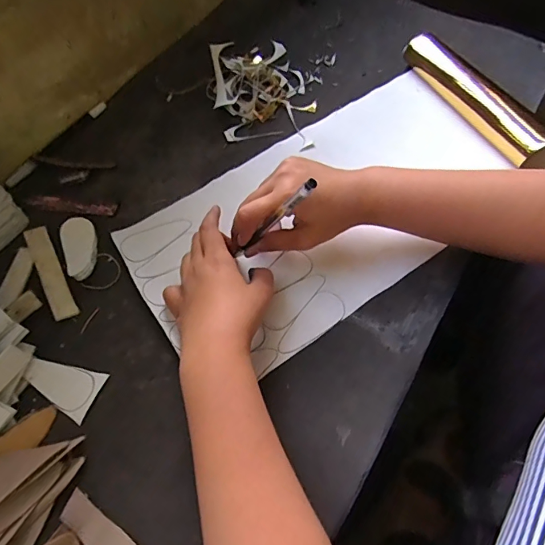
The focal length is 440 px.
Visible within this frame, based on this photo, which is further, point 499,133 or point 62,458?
point 499,133

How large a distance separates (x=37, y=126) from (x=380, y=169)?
36.3 cm

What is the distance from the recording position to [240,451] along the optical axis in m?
0.283

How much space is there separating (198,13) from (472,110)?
39.8cm

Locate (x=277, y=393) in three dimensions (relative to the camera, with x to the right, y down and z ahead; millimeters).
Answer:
(4, 101, 365)

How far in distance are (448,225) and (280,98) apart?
0.266 metres

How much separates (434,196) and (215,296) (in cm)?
20.1

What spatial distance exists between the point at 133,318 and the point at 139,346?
2.9 cm

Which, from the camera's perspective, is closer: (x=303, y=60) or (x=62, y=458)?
(x=62, y=458)

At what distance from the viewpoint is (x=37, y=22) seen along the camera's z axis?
0.422m

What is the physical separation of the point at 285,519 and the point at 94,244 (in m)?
0.297

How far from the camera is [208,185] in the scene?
0.467 meters

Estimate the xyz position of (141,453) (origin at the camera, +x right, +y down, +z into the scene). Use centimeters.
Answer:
(-10.4, 14.4, 34.7)

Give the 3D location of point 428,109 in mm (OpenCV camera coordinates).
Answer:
(189, -197, 527)

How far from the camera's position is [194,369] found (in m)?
0.310

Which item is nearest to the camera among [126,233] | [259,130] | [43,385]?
[43,385]

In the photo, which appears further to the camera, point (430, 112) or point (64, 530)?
point (430, 112)

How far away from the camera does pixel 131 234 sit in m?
0.438

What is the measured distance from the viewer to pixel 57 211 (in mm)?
452

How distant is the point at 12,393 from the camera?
1.179 feet

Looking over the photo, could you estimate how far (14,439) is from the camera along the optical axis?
337mm

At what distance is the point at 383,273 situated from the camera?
414 millimetres

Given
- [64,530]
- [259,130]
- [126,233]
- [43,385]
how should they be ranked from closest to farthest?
[64,530], [43,385], [126,233], [259,130]
